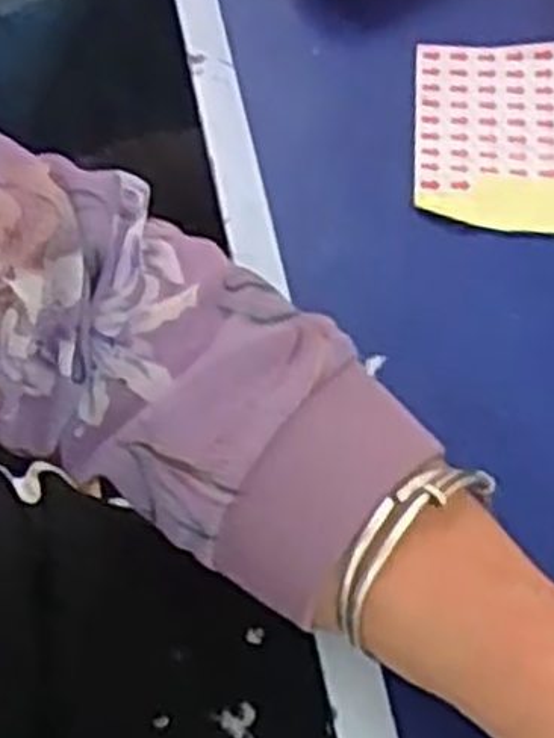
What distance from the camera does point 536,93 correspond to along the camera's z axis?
500 millimetres

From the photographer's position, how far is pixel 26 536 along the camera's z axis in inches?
20.12

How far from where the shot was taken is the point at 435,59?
1.663 feet

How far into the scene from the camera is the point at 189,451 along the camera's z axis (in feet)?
1.176

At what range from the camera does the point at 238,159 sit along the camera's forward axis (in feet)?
1.594

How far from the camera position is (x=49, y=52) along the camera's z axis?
24.99 inches

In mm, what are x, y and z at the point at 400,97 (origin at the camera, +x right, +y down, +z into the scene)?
(54, -119, 509)

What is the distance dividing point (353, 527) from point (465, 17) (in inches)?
10.54

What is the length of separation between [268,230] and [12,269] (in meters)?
0.152

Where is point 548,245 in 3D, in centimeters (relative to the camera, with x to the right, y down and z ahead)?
(10.8, -4.9, 46.3)

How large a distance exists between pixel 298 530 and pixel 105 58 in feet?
1.275

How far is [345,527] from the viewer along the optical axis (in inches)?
13.74

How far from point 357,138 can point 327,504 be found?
0.205 metres

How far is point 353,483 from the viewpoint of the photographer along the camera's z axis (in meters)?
0.350

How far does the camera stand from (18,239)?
349mm

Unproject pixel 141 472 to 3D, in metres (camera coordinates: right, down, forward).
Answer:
(-0.044, 0.034, 0.371)

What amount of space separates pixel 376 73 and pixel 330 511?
0.794 feet

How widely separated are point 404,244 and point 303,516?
0.159 meters
